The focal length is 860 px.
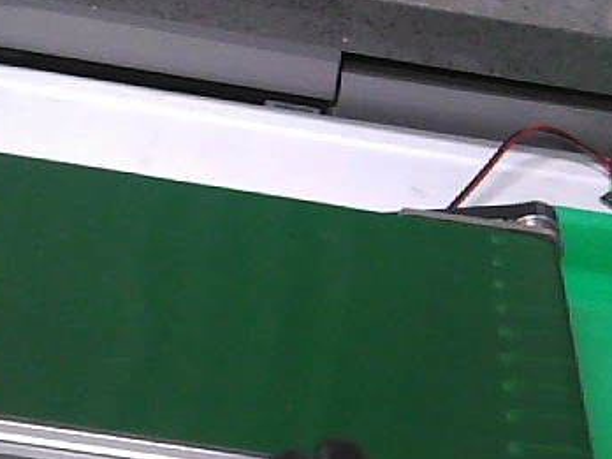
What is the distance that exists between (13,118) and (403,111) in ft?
0.827

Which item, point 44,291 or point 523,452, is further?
point 44,291

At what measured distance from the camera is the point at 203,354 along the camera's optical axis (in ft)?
1.101

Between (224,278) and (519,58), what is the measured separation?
0.268 metres

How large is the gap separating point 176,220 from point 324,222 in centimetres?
6.8

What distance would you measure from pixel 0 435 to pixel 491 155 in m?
0.380

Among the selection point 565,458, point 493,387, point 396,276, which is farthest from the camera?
point 396,276

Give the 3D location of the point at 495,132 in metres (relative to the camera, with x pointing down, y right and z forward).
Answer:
(-0.065, 0.128, 0.591)

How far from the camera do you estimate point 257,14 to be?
21.20 inches

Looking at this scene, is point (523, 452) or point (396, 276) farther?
point (396, 276)

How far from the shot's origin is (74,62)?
592 mm

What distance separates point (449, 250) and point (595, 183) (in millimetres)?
211

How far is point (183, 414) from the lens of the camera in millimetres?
313

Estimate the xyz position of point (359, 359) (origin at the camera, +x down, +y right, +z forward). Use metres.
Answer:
(0.052, 0.021, 0.343)

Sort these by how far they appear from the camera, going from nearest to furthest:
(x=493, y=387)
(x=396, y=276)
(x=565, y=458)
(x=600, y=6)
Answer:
(x=565, y=458) < (x=493, y=387) < (x=396, y=276) < (x=600, y=6)

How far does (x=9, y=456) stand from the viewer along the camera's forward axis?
1.009ft

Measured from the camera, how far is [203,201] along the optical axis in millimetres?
405

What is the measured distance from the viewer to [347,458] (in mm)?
107

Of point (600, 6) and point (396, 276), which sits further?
point (600, 6)

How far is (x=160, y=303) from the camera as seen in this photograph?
1.158 ft

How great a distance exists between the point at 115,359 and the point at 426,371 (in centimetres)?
12.2

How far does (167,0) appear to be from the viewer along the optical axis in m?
0.538

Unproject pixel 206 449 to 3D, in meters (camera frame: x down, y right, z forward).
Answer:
(0.078, -0.035, 0.304)
